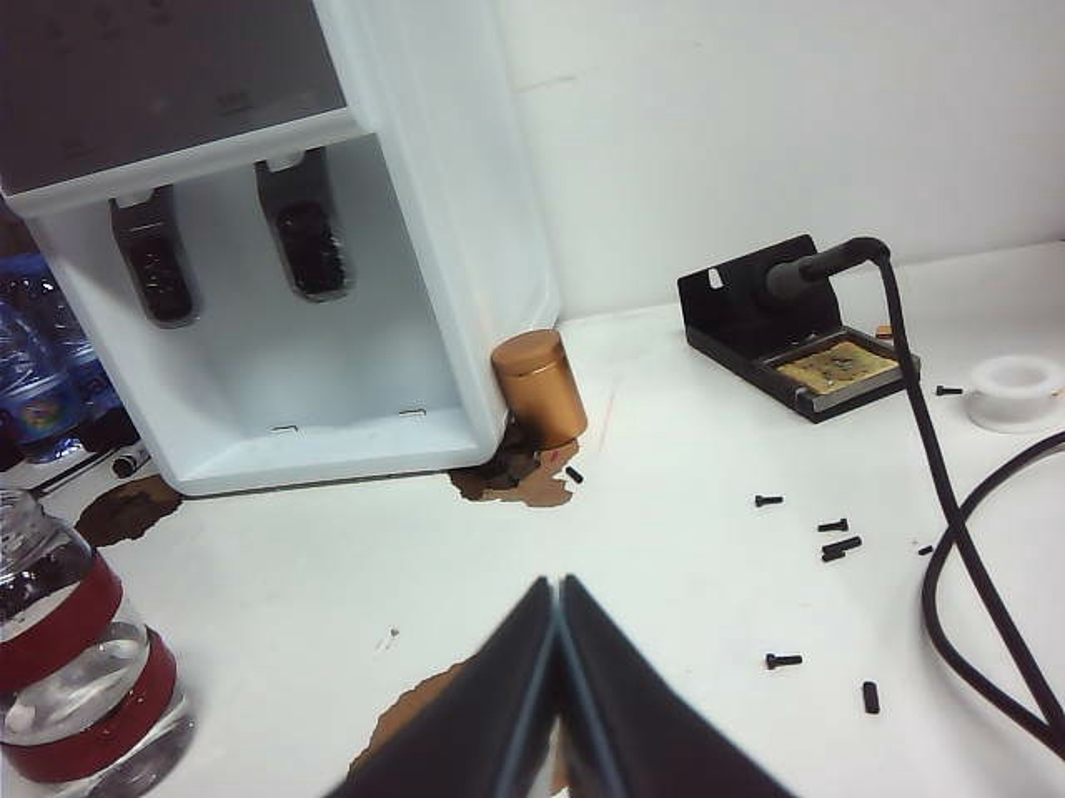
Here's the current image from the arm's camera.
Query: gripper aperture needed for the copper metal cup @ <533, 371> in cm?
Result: Maybe 4.5 cm.
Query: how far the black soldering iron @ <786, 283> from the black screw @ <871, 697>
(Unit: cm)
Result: About 26.2 cm, straight-line.
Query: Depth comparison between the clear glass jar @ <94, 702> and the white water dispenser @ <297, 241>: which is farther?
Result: Looks like the white water dispenser.
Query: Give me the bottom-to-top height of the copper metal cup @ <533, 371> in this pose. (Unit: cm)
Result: Its top is 6.6 cm up.
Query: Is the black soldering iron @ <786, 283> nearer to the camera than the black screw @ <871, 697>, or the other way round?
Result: Going with the black screw.
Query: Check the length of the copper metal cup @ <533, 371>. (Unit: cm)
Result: My estimate is 7.6 cm.
